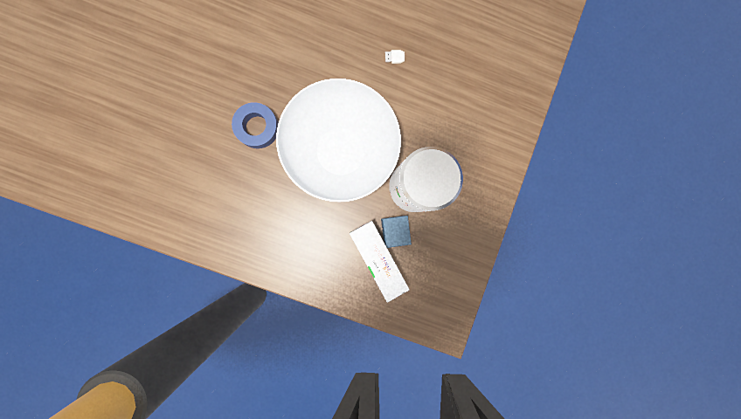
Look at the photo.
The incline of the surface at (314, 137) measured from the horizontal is 40 deg.
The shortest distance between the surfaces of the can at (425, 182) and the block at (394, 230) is 0.7 cm.
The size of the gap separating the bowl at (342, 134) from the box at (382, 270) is 3.9 cm.
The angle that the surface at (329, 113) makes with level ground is 47 deg.
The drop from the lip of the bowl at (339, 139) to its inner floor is 7.3 cm.
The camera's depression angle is 86 deg.
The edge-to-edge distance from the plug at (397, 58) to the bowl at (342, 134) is 8.5 cm.
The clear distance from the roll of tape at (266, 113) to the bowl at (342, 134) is 3.1 cm.
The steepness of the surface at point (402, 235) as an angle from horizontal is 0 deg.
